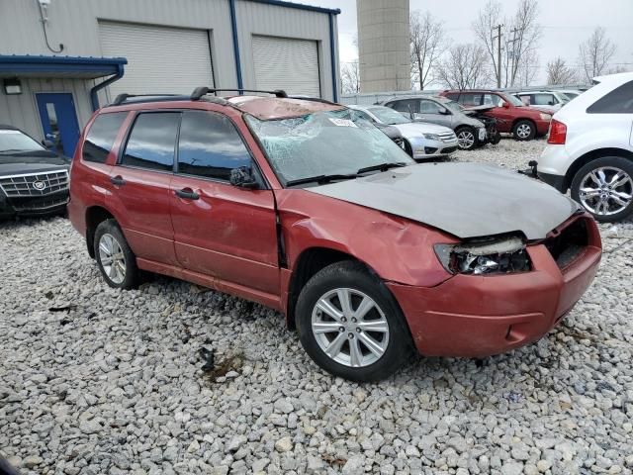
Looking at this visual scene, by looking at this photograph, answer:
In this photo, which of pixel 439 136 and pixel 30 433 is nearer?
pixel 30 433

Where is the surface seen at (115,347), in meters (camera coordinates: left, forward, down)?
(1.53, 3.76, 0.84)

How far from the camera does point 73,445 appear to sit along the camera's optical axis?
8.86 ft

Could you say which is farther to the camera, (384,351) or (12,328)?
(12,328)

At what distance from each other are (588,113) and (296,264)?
15.8 ft

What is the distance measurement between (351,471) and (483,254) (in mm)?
1280

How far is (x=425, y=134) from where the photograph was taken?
1177cm

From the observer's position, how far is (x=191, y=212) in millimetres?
3697

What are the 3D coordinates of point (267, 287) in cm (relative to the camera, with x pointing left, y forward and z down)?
(34, 339, 34)

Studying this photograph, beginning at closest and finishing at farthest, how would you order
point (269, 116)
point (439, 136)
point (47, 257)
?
point (269, 116)
point (47, 257)
point (439, 136)

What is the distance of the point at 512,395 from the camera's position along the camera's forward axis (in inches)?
114

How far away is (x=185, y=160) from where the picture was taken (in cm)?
383

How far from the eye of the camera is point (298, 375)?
3.24 metres

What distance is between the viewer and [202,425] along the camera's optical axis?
283 centimetres

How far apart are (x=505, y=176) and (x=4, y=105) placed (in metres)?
13.0

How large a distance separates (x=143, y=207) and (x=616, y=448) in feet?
11.8

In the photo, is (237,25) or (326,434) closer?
(326,434)

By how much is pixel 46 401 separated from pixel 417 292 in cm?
241

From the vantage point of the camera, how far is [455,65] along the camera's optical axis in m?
55.8

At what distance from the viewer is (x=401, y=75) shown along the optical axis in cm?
5178

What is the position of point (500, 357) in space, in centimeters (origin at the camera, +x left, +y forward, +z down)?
(-122, 326, 79)

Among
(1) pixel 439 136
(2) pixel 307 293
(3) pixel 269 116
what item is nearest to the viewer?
(2) pixel 307 293

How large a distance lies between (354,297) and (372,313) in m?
0.14
